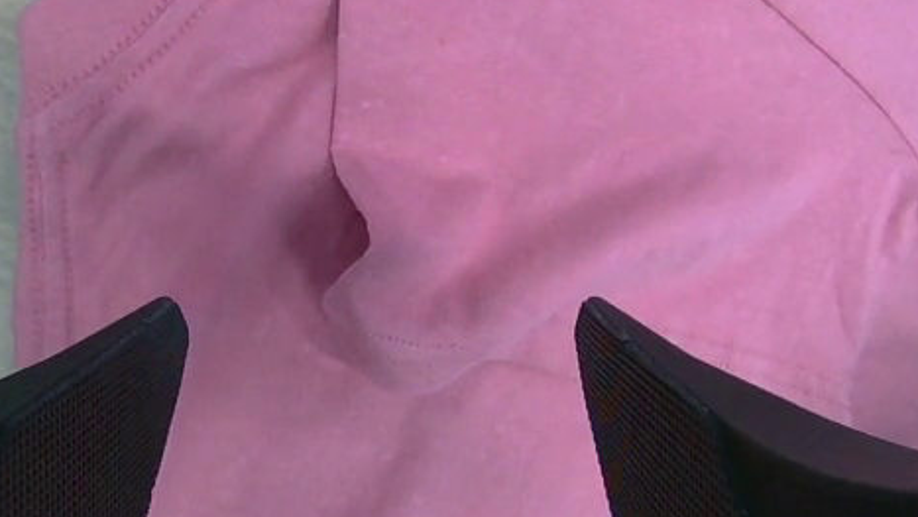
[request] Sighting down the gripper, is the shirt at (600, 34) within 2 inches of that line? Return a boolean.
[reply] False
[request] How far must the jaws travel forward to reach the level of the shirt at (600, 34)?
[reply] About 4.3 inches
